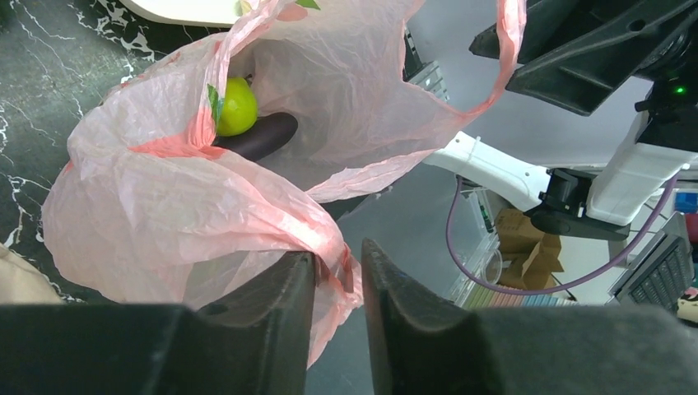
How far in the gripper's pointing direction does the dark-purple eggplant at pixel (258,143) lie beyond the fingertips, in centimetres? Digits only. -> 23.9
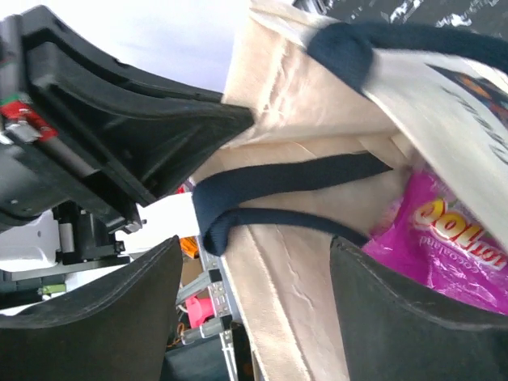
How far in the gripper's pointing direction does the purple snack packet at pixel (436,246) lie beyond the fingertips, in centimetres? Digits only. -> 4.8
